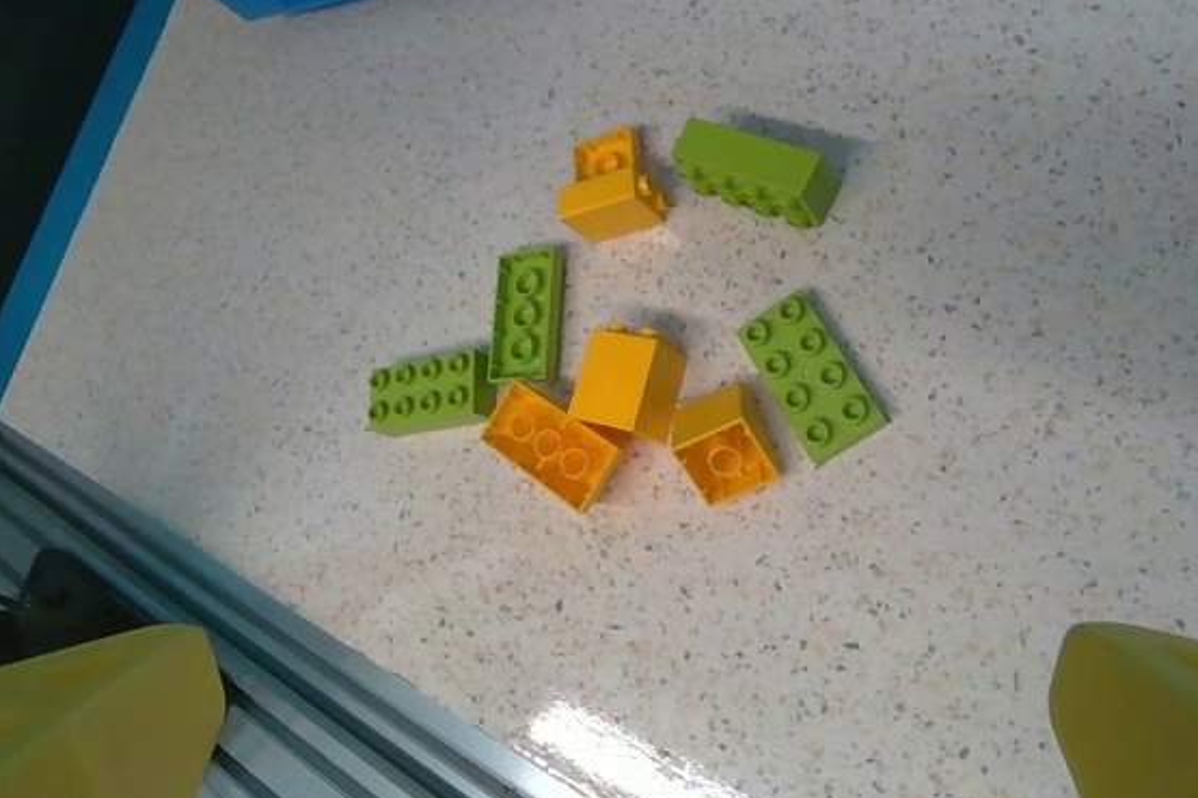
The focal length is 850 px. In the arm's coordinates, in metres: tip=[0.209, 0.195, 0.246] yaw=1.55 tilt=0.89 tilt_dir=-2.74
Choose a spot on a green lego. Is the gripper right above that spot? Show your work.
Green lego: at (825, 400)
Where the gripper would land: (938, 647)
Offset right in the picture ~ -0.029 m
Offset up in the picture ~ 0.090 m
Picture right, in the arm's axes = (cos(yaw), sin(yaw)) = (cos(1.55), sin(1.55)) = (0.021, 1.000)
Picture up, in the arm's axes = (-sin(yaw), cos(yaw)) = (-1.000, 0.021)
Move = offset right * picture right + offset up * picture up = -0.029 * (0.021, 1.000) + 0.090 * (-1.000, 0.021) = (-0.091, -0.027) m
New position = tip + move = (0.209, 0.195) + (-0.091, -0.027) = (0.118, 0.168) m
Length of the move = sqrt((-0.091)**2 + (-0.027)**2) = 0.095 m
Lined up (within 0.02 m)? 0.095 >= 0.02, so no
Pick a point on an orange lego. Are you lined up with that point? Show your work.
Orange lego: at (566, 453)
Where the gripper would land: (938, 647)
Offset right in the picture ~ -0.138 m
Offset up in the picture ~ 0.078 m
Picture right, in the arm's axes = (cos(yaw), sin(yaw)) = (cos(1.55), sin(1.55)) = (0.021, 1.000)
Picture up, in the arm's axes = (-sin(yaw), cos(yaw)) = (-1.000, 0.021)
Move = offset right * picture right + offset up * picture up = -0.138 * (0.021, 1.000) + 0.078 * (-1.000, 0.021) = (-0.081, -0.136) m
New position = tip + move = (0.209, 0.195) + (-0.081, -0.136) = (0.128, 0.059) m
Length of the move = sqrt((-0.081)**2 + (-0.136)**2) = 0.158 m
Lined up (within 0.02 m)? 0.158 >= 0.02, so no
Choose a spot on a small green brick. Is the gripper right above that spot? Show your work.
Small green brick: at (432, 393)
Where the gripper would land: (938, 647)
Offset right in the picture ~ -0.210 m
Offset up in the picture ~ 0.114 m
Picture right, in the arm's axes = (cos(yaw), sin(yaw)) = (cos(1.55), sin(1.55)) = (0.021, 1.000)
Picture up, in the arm's axes = (-sin(yaw), cos(yaw)) = (-1.000, 0.021)
Move = offset right * picture right + offset up * picture up = -0.210 * (0.021, 1.000) + 0.114 * (-1.000, 0.021) = (-0.118, -0.208) m
New position = tip + move = (0.209, 0.195) + (-0.118, -0.208) = (0.091, -0.013) m
Length of the move = sqrt((-0.118)**2 + (-0.208)**2) = 0.239 m
Lined up (within 0.02 m)? 0.239 >= 0.02, so no
